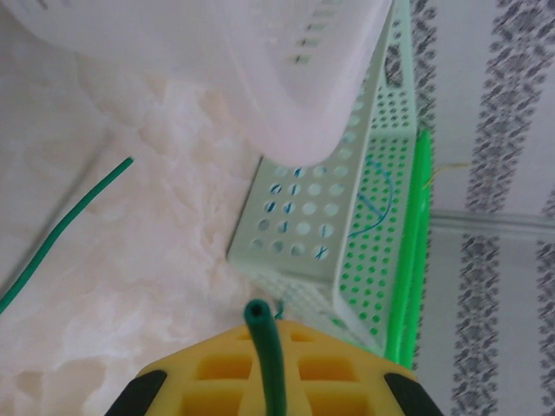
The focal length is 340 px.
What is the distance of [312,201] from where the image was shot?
223mm

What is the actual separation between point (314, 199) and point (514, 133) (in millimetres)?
489

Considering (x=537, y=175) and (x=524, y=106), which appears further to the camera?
(x=537, y=175)

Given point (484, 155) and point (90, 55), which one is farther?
point (484, 155)

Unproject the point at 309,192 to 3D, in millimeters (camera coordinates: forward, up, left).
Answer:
(227, 12, -25)

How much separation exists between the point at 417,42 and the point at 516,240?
0.505m

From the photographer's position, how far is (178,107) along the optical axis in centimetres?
18.5

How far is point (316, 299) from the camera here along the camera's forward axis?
0.729 ft

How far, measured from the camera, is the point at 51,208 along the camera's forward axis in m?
0.130

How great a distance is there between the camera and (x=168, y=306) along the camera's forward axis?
190 mm

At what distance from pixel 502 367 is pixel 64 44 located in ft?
2.562

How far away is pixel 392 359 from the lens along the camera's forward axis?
0.386 meters

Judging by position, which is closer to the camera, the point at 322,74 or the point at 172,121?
the point at 322,74

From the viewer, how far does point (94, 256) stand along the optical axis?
14.8 cm

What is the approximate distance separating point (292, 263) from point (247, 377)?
0.450ft

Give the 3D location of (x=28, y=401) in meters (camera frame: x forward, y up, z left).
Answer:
(0.128, -0.072, 0.092)

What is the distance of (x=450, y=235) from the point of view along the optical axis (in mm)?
769
